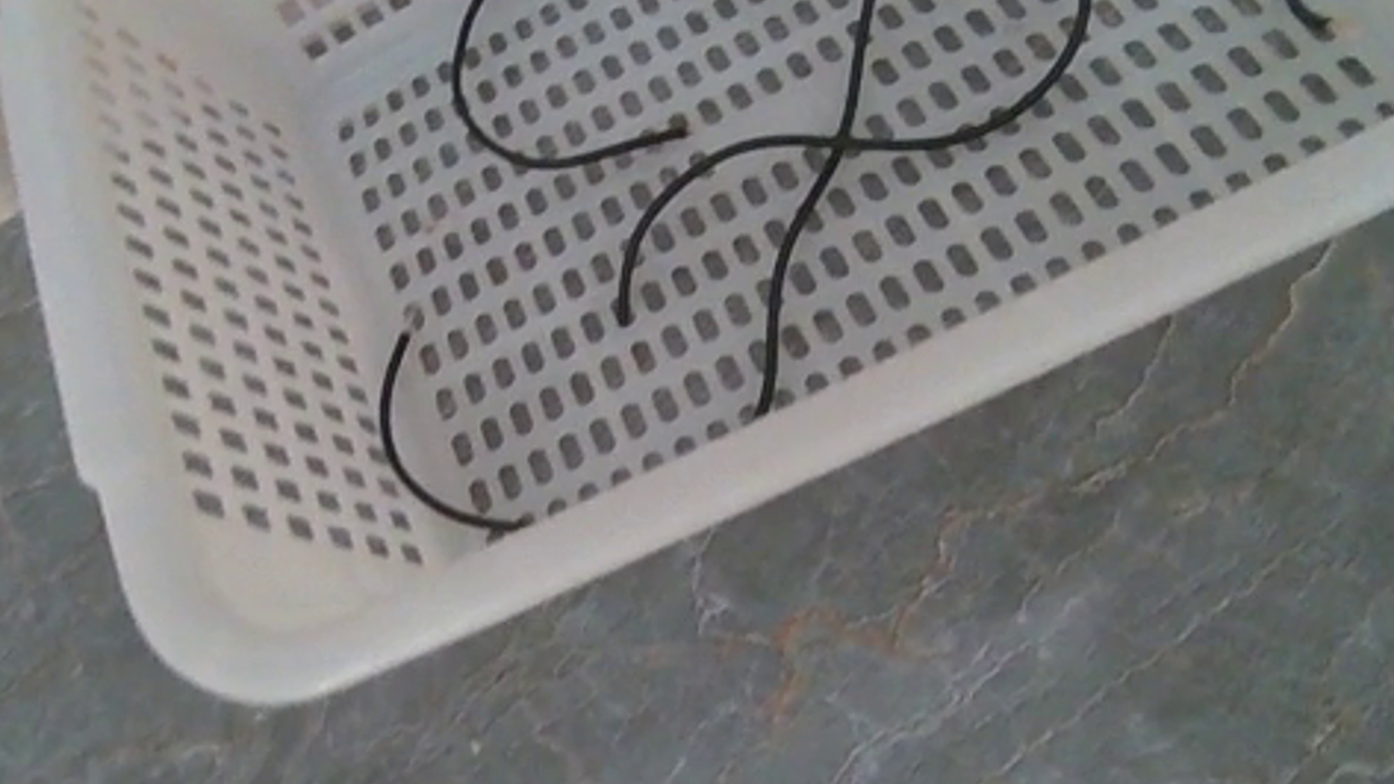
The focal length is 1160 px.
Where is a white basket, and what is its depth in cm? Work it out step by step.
Location: (110, 387)
Edge pixels: (30, 250), (1301, 250)
Size in pixels = 1301 - 30 = 1271 px
Real size ~ 25.3 cm
Depth = focal length * real size / size in pixels = 1160 * 25.3 / 1271 = 23.1 cm
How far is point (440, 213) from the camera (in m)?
0.357
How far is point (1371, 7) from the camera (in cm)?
28.2
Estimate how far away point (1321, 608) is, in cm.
25.5
